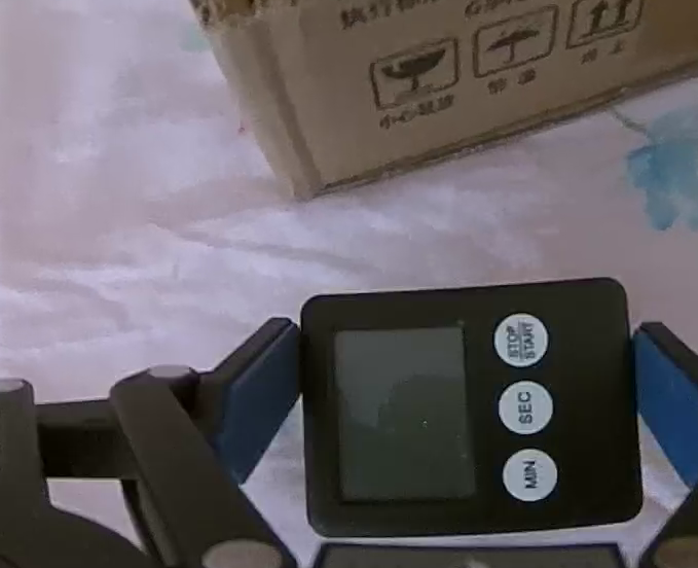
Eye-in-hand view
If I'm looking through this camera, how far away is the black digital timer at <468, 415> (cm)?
14.4 cm.

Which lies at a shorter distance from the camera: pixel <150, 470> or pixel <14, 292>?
Pixel <150, 470>.

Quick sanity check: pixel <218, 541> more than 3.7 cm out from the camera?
Yes.

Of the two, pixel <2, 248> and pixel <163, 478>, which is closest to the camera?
Pixel <163, 478>.

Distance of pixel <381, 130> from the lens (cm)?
18.0 cm.

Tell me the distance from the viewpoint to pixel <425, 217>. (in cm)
19.7 cm.

